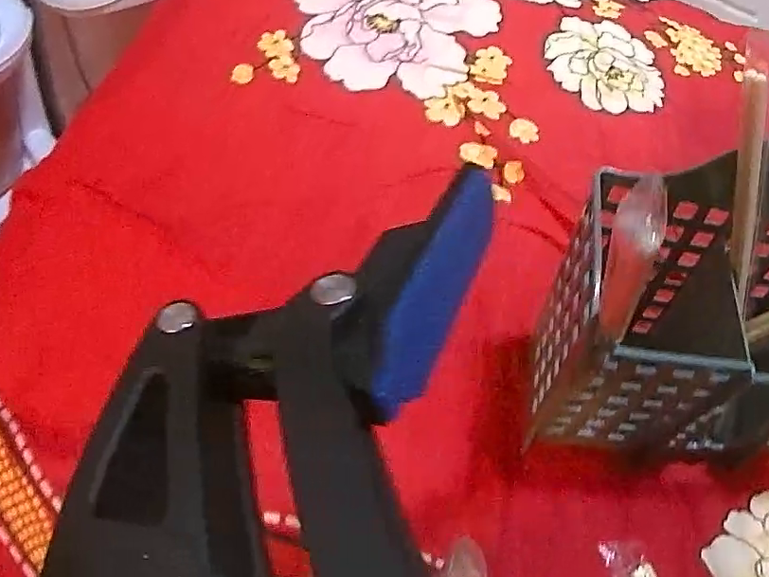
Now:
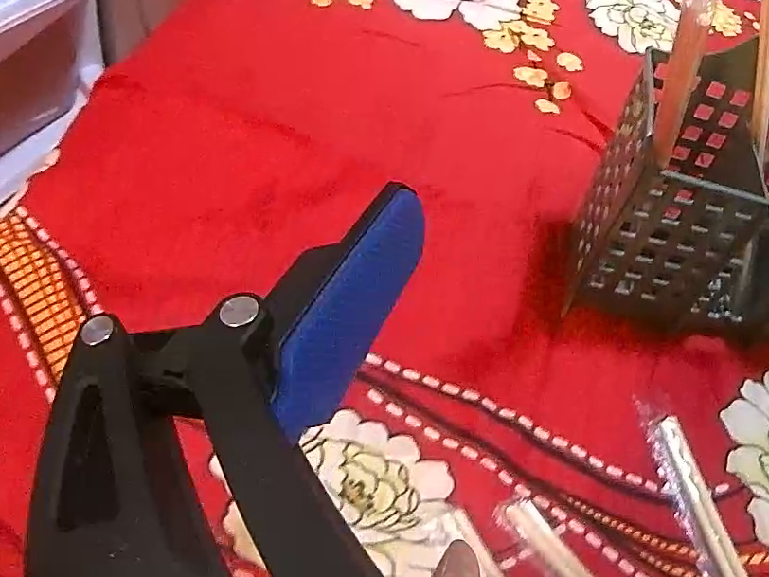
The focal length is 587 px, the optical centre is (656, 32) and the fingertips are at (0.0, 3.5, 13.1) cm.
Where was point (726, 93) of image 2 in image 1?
[699, 212]
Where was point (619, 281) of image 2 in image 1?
[583, 426]
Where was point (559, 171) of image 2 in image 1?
[512, 276]
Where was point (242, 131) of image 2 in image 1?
[160, 246]
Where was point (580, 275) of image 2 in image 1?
[538, 417]
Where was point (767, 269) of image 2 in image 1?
[755, 403]
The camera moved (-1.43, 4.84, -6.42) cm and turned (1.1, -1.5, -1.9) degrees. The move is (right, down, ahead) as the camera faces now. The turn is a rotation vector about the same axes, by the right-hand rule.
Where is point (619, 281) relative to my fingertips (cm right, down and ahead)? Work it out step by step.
Match in image 1: (583, 426)
Lens distortion: too large to triangulate
Depth: about 27.3 cm
Right of the camera: about -1.8 cm
Down from the camera: about 12.4 cm
From the fingertips = (right, down, depth) - fingertips = (-1.8, 12.4, 27.3) - (0.0, 3.5, 13.1) = (-1.8, 8.9, 14.2) cm
If I closed now, would that point be between the fingertips? no
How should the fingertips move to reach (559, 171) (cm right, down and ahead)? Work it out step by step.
Match in image 1: (512, 276)
Lens distortion: too large to triangulate
Depth: about 35.2 cm
Right of the camera: about -6.0 cm
Down from the camera: about 8.6 cm
From the fingertips = (right, down, depth) - fingertips = (-6.0, 8.6, 35.2) - (0.0, 3.5, 13.1) = (-6.0, 5.1, 22.1) cm
If I closed now, would that point be between the fingertips? no
